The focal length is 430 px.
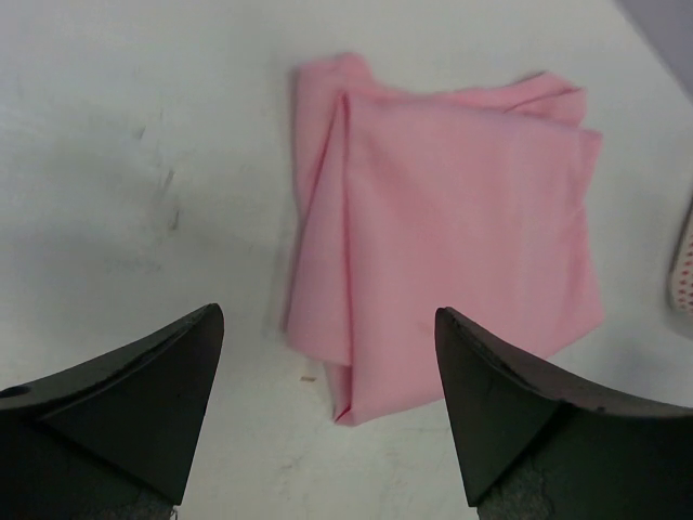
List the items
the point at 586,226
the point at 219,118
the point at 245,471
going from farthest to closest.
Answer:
1. the point at 586,226
2. the point at 245,471
3. the point at 219,118

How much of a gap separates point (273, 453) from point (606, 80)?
411 millimetres

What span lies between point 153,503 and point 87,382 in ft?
0.118

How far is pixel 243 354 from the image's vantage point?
243mm

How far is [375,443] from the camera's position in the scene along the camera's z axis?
0.309 m

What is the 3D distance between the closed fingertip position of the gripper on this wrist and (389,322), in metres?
0.143

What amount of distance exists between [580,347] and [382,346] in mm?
271

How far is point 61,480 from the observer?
0.066 meters

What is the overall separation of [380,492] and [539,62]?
1.154 ft

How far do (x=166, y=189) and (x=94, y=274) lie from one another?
52 millimetres

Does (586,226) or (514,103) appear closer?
(514,103)

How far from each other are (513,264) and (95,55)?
1.021ft

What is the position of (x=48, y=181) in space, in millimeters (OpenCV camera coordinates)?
(-128, -36, 181)

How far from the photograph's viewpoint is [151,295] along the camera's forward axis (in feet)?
0.694

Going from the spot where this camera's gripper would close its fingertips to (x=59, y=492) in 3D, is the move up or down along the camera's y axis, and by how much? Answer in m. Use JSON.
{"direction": "down", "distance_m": 0.019}

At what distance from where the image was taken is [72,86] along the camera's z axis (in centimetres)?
17.9

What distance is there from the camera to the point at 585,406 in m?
0.064

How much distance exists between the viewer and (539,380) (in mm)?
82

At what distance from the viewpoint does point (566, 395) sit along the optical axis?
0.073 metres

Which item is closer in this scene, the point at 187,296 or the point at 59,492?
the point at 59,492

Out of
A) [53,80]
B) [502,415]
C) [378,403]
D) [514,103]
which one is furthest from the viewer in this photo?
[514,103]

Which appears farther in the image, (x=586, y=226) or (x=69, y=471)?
(x=586, y=226)

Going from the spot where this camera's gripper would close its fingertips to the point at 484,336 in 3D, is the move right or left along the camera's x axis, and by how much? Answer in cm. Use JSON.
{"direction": "right", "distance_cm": 4.2}

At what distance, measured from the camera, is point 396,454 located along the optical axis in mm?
323

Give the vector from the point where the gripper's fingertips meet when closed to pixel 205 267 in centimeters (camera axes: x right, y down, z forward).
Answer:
(-6.8, -1.6, 7.4)

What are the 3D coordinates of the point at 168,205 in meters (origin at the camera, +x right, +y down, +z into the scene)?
(-0.086, -0.029, 0.208)

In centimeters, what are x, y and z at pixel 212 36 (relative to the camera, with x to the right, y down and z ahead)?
(-6.3, -11.0, 20.4)
